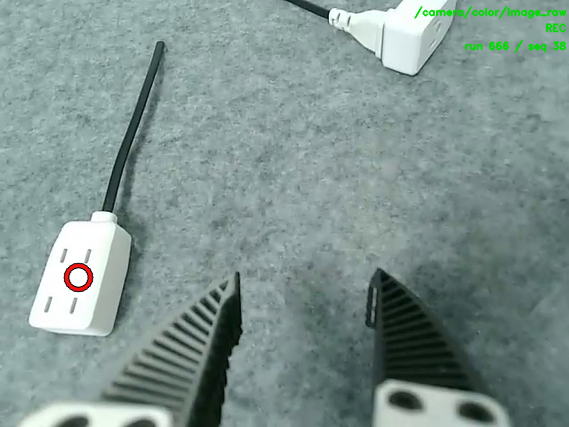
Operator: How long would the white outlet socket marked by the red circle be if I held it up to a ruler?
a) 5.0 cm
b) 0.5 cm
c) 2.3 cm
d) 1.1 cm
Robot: a)
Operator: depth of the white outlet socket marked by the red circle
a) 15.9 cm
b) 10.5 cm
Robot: a)
